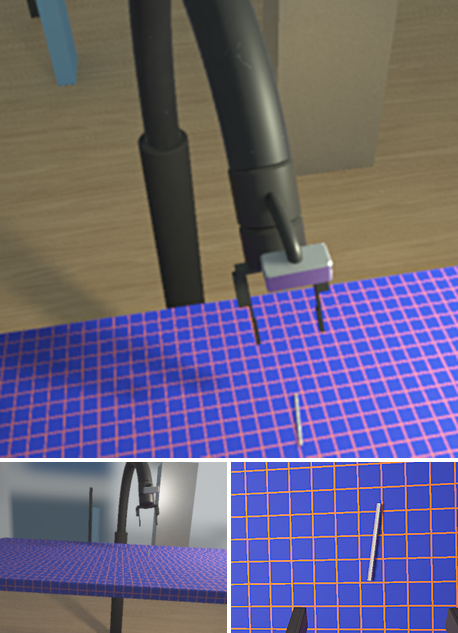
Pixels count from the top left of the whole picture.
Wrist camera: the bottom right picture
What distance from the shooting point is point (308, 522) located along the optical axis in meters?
0.238

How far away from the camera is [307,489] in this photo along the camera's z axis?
9.41 inches

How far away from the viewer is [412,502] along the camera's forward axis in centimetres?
22.6

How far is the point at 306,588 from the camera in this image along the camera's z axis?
237 millimetres

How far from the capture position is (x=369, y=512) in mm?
231

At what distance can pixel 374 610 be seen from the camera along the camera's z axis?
0.228 meters

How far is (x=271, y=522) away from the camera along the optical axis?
243mm

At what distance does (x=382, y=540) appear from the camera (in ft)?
0.750

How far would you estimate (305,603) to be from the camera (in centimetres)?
23.7
